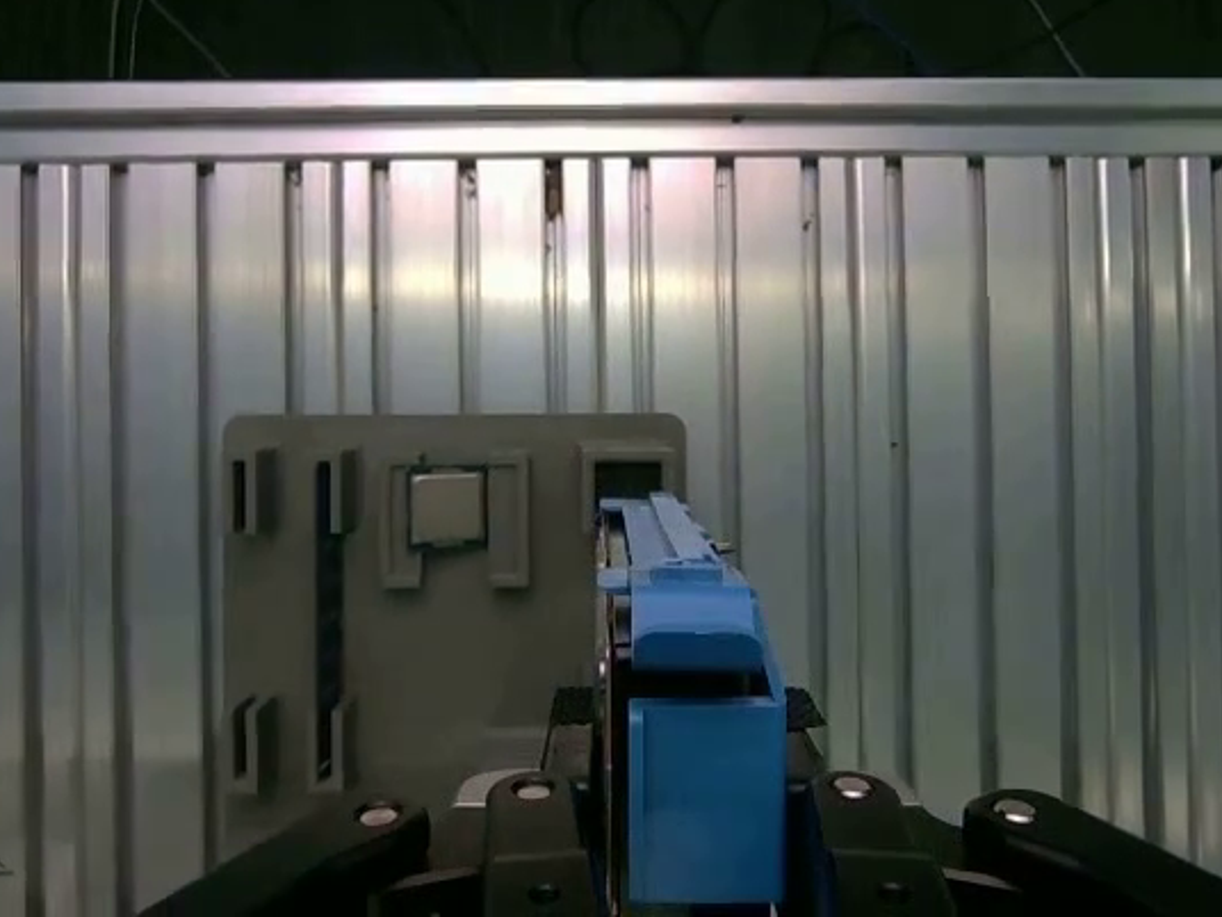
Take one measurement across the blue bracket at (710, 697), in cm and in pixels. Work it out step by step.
True size ≈ 2.1 cm
Edges: (628, 706), (782, 691)
Size in the image = √((782 - 628)² + (706 - 691)²) = 155 px
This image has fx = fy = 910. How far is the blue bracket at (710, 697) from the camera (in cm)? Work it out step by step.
Depth = focal length · true size / size in the image = 910 · 2.1 / 155 = 12.3 cm
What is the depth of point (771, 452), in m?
0.422
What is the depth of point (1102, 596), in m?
0.427
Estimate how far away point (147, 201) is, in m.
0.413
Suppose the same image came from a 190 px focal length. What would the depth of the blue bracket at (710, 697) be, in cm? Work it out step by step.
Depth = focal length · true size / size in the image = 190 · 2.1 / 155 = 2.6 cm
